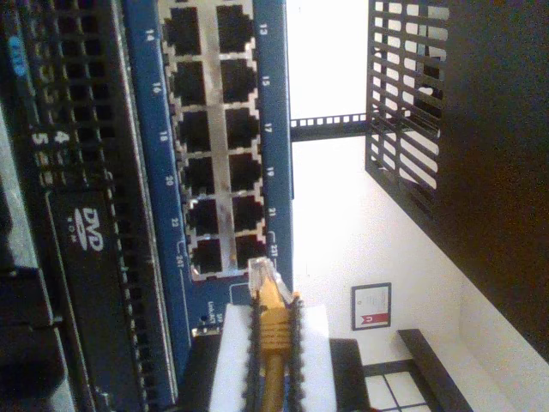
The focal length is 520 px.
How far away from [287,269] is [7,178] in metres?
0.088

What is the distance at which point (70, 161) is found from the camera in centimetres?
13.9

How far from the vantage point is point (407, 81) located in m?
0.479

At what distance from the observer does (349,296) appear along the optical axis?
375.4cm

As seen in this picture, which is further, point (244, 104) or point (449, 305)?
point (449, 305)

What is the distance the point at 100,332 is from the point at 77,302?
1.3 cm

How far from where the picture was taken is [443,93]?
0.387m

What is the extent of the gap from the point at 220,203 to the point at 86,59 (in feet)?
0.186

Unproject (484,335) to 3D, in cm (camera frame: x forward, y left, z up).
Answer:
(369.8, -142.8, -92.0)

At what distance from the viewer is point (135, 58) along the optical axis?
141 mm

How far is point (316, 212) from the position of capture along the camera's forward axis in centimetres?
340.5

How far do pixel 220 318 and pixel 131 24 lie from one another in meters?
0.097

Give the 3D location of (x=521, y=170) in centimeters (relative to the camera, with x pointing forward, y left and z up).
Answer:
(30.2, -13.8, 1.9)

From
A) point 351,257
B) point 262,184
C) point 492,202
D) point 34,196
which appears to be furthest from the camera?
point 351,257

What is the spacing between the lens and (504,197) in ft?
1.054

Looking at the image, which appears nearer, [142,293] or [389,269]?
[142,293]

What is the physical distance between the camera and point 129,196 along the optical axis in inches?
5.75

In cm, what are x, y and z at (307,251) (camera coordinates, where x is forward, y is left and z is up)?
(352.6, -17.9, -32.3)

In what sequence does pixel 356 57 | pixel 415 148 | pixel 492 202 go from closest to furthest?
1. pixel 492 202
2. pixel 415 148
3. pixel 356 57

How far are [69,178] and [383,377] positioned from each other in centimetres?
396.1

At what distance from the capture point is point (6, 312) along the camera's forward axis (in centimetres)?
15.2

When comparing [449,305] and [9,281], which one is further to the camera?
[449,305]

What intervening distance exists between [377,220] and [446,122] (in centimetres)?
318.2
